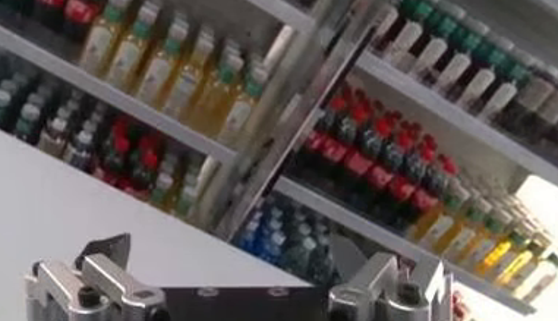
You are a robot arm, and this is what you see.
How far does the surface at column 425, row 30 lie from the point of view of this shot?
About 1.19 meters.
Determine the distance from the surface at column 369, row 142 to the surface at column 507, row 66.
Around 0.38 meters.
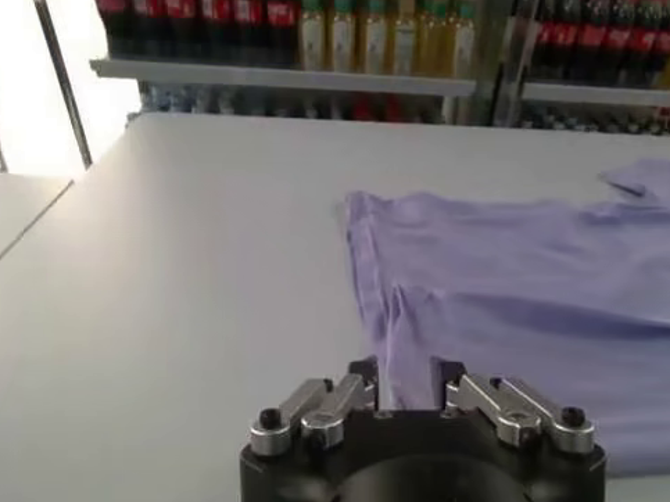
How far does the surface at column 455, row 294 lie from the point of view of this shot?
About 0.32 meters.
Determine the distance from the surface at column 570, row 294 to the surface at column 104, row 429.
Around 0.32 meters.
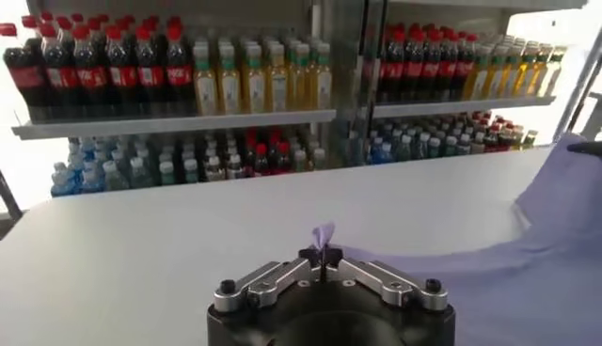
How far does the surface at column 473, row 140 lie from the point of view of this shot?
About 1.26 meters.
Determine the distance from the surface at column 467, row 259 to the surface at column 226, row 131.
Around 0.98 meters.
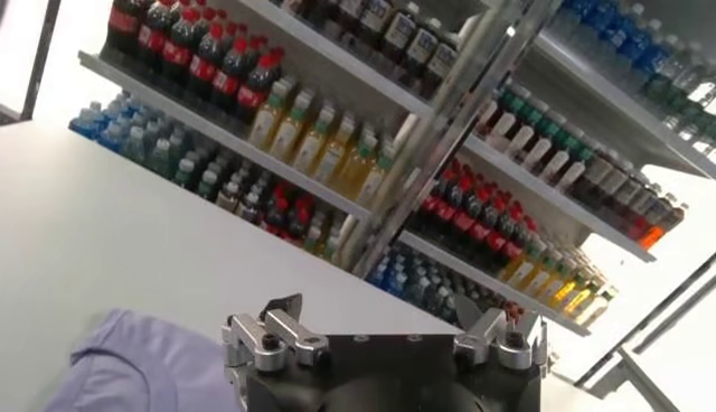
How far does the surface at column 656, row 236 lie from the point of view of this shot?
About 1.28 meters.
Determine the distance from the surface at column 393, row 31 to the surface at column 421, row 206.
Around 0.51 meters.
